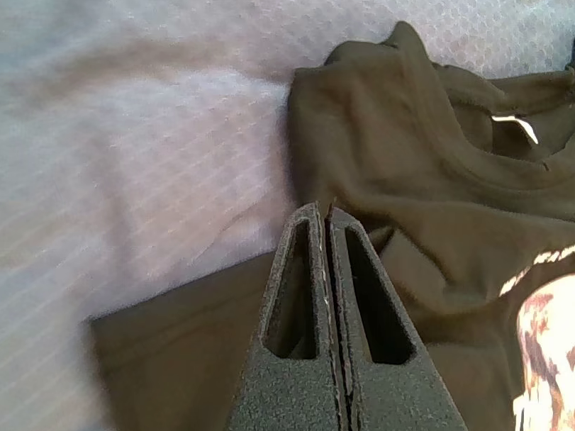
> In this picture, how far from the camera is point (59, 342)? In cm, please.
15.3 cm
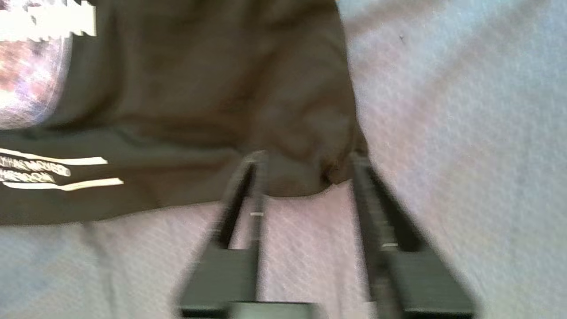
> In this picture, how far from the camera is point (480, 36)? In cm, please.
17.1 cm
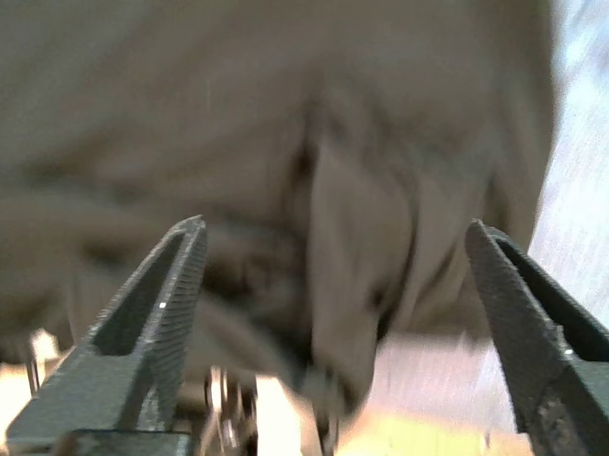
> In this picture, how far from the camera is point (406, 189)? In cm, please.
18.0 cm
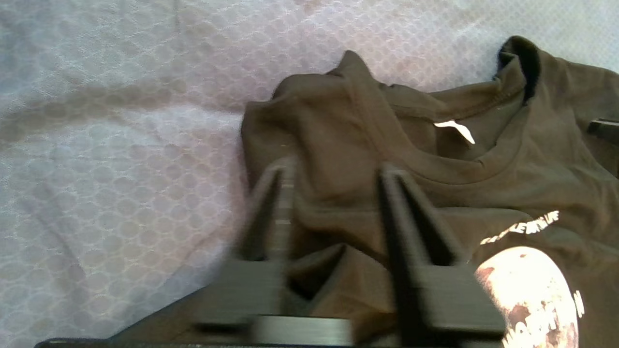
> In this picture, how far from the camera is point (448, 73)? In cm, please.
21.3 cm
